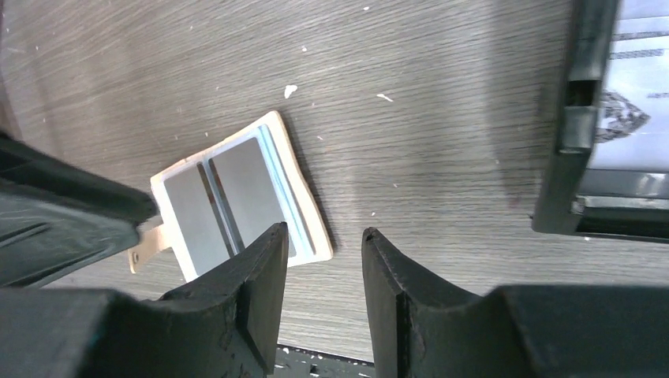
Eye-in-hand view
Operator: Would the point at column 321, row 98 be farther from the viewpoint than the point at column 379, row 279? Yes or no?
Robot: yes
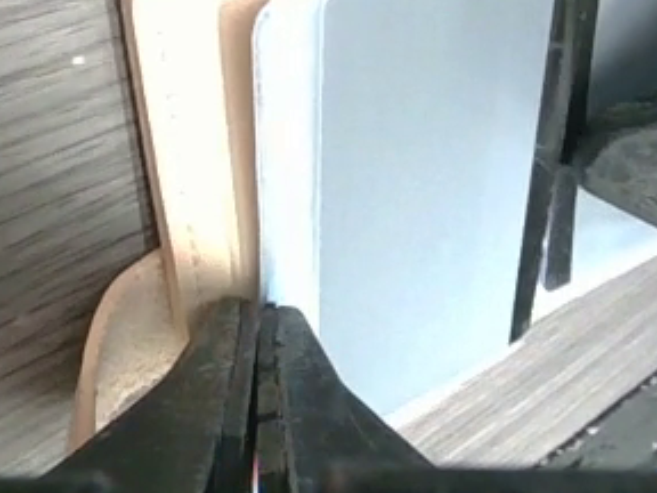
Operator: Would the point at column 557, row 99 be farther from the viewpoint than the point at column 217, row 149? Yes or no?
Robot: yes
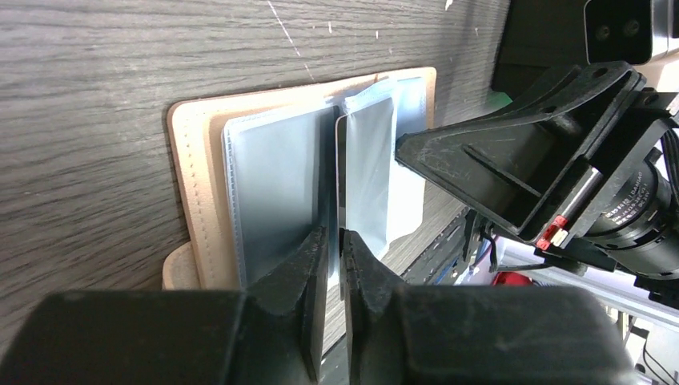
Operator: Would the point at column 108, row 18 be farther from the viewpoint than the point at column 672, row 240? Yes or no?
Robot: no
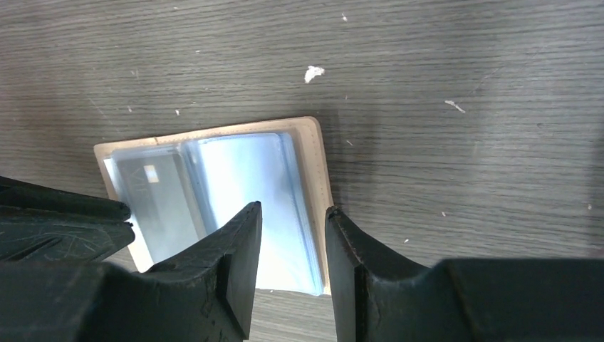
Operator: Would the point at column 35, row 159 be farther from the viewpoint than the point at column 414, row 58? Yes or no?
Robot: yes
